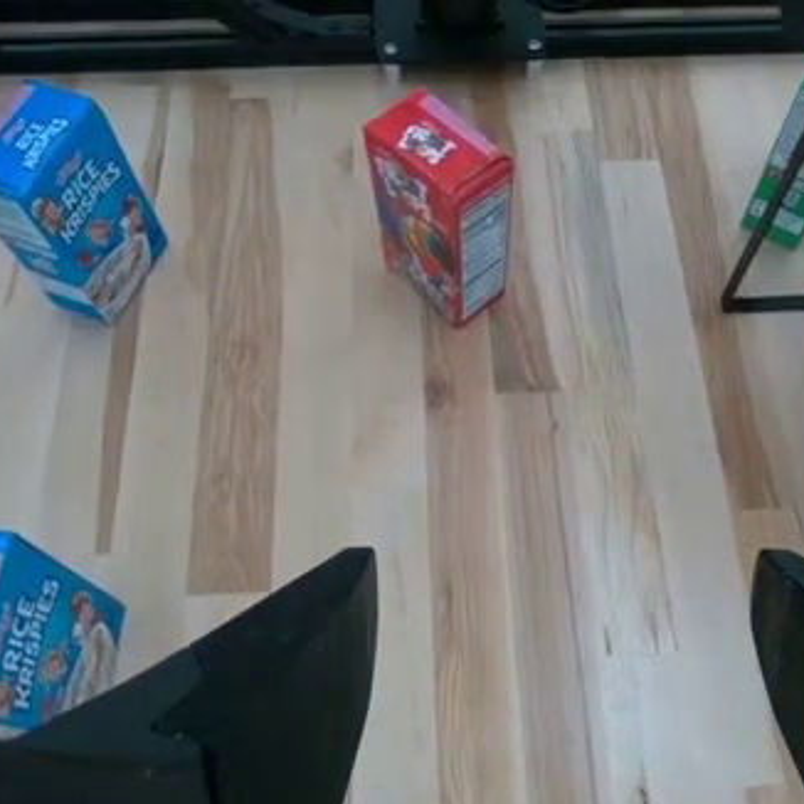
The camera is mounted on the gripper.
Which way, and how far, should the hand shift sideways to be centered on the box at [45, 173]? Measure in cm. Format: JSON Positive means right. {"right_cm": -24.4}
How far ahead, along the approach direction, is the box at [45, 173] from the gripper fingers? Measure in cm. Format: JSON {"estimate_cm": 33.7}
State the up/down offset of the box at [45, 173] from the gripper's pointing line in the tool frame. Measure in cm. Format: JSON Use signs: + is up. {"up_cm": 4.5}
